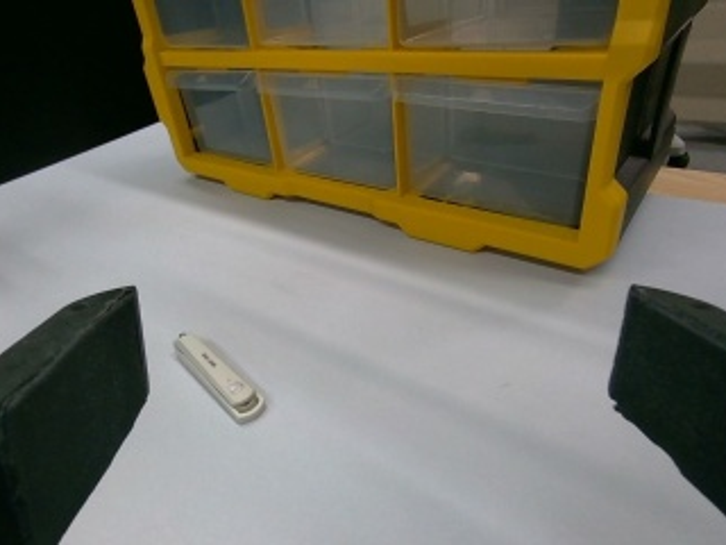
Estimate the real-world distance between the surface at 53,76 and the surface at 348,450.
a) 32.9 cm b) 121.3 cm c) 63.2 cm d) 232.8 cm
b) 121.3 cm
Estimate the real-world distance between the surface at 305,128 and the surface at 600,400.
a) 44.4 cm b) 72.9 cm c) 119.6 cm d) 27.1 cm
d) 27.1 cm
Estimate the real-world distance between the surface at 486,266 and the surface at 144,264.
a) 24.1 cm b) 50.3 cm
a) 24.1 cm
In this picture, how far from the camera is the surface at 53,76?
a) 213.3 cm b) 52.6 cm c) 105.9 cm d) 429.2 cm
c) 105.9 cm
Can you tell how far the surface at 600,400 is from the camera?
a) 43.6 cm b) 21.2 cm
b) 21.2 cm
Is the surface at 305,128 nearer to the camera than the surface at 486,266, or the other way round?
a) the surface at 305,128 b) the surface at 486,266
b) the surface at 486,266
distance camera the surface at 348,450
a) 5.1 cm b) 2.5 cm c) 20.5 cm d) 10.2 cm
c) 20.5 cm
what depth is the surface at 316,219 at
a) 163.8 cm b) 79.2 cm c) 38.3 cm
c) 38.3 cm
